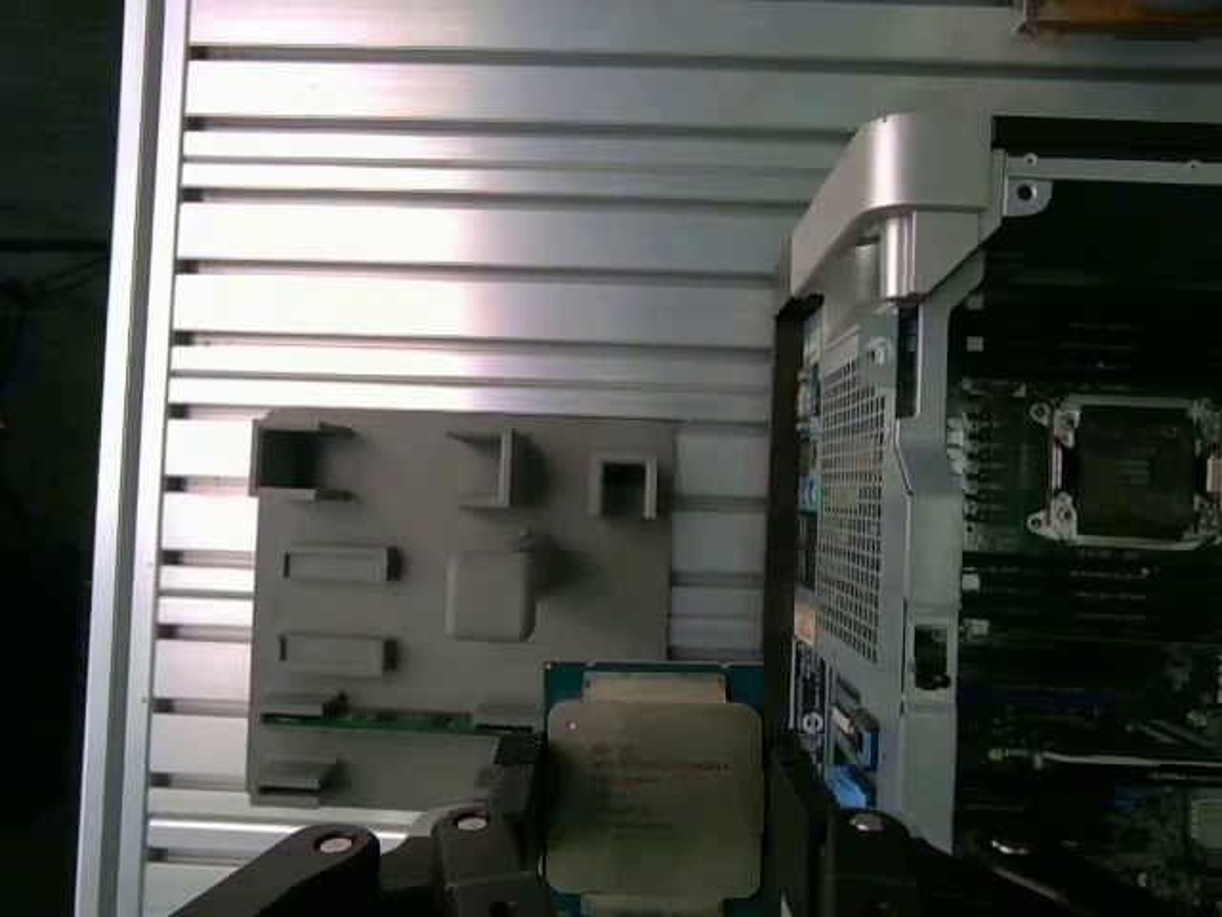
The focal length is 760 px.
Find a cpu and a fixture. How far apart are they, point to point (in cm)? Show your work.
Cpu: pixel (655, 763), depth ≈ 14.9 cm
Fixture: pixel (459, 591), depth ≈ 25.7 cm
Offset in the image plane ≈ 6.2 cm
Depth offset = 25.7 − 14.9 = 10.8 cm
Straight-line distance = √(offset in the image plane² + depth offset²) = √(6.2² + 10.8²) = 12.5 cm
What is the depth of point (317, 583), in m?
0.40
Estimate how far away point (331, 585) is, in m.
0.40
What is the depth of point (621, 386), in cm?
40.5
